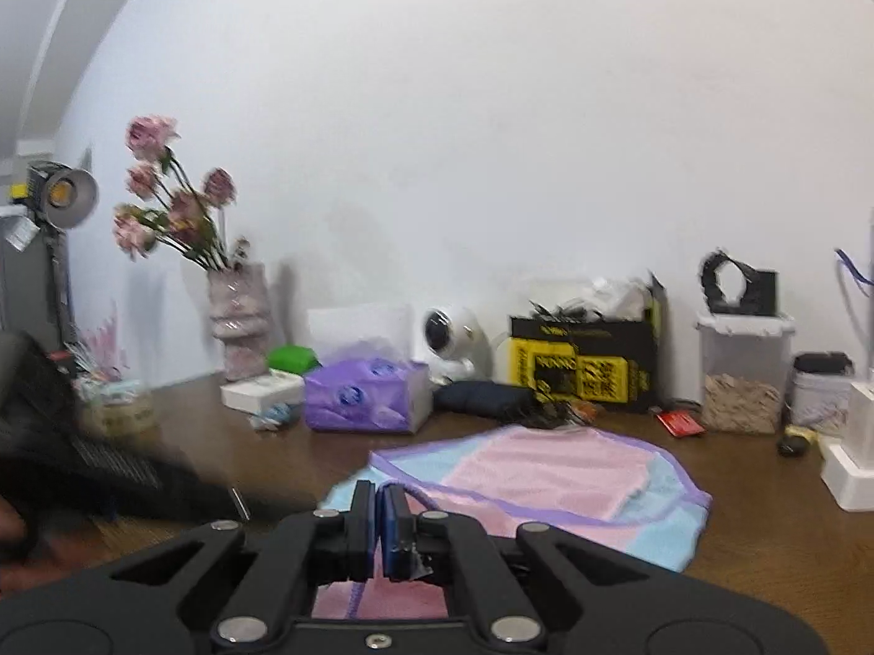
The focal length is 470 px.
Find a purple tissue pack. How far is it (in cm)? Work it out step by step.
Pixel: (366, 395)
Edge pixels: (305, 393), (431, 396)
Apparent span = √((431 − 305)² + (396 − 393)²) = 126 px
True span ≈ 15.6 cm
Depth = focal length × true span / apparent span = 470 × 15.6 / 126 = 58.2 cm
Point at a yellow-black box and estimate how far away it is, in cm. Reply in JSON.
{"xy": [607, 364], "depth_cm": 50.5}
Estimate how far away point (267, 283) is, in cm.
105.8
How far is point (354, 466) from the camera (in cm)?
46.5
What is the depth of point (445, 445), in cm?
47.2
